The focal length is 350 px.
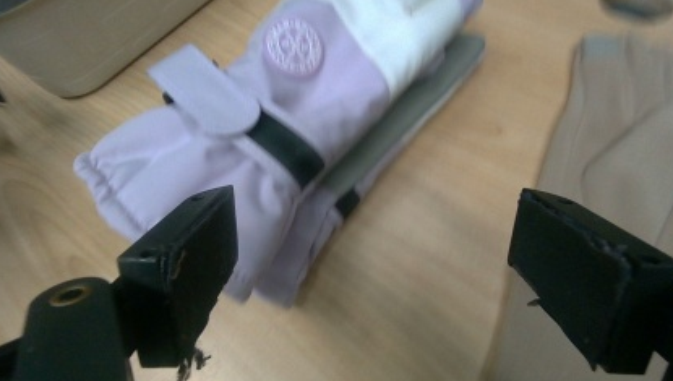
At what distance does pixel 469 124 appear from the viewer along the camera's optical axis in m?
0.226

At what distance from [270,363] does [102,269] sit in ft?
0.375

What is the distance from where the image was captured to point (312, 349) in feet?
0.566

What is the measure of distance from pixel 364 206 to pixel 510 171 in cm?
8.9

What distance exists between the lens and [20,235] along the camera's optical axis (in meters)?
0.219

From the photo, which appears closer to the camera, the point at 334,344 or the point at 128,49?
the point at 334,344

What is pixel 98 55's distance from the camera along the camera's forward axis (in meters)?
0.259

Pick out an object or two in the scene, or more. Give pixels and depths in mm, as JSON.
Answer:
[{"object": "lilac cuff", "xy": [263, 159], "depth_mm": 146}, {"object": "tan fabric", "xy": [628, 149], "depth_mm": 185}]

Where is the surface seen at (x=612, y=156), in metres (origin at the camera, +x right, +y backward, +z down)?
(0.149, -0.188, -0.018)

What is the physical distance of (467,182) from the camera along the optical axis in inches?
8.11

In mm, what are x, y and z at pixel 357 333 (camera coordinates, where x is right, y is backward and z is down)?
(10, -174, 71)

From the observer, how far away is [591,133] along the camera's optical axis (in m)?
0.205

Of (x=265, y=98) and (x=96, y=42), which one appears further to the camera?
(x=96, y=42)

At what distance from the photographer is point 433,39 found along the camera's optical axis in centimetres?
17.9

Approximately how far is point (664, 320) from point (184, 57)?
189mm

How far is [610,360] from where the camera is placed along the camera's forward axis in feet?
0.212

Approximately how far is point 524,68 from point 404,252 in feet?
0.523
